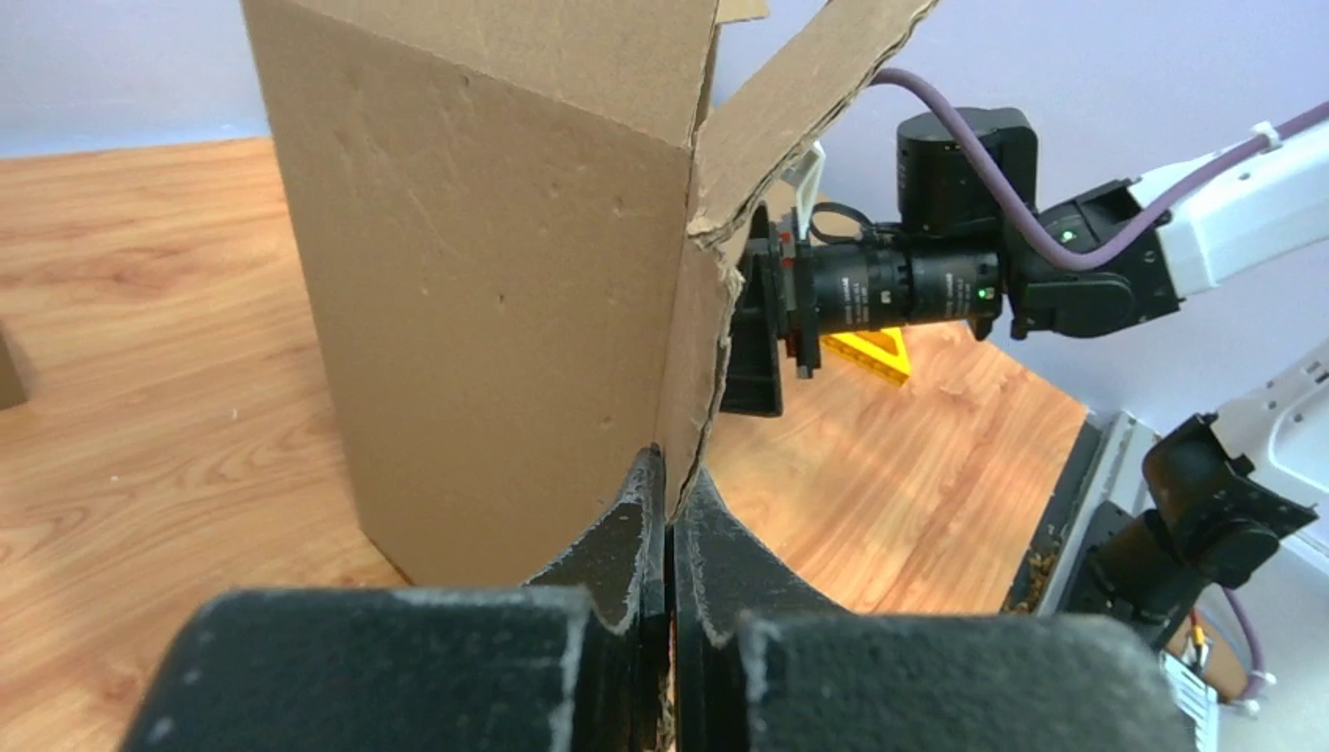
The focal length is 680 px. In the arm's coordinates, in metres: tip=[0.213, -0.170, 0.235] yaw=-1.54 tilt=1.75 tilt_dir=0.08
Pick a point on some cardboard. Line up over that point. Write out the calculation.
Cardboard: pixel (519, 196)
Where the gripper would land: (670, 462)
Gap right in the image ≈ -0.047 m
Gap up in the image ≈ 0.044 m
Image right, in the arm's axes = (cos(yaw), sin(yaw)) = (cos(-1.54), sin(-1.54)) = (0.031, -1.000)
Image up, in the arm's axes = (-sin(yaw), cos(yaw)) = (1.000, 0.031)
Move = gap right × image right + gap up × image up = -0.047 × (0.031, -1.000) + 0.044 × (1.000, 0.031) = (0.043, 0.048) m
Goal = tip + move = (0.213, -0.170) + (0.043, 0.048) = (0.256, -0.122) m
Length of the move = √(0.043² + 0.048²) = 0.064 m
Already lined up (within 0.02 m)? 0.064 ≥ 0.02, so no
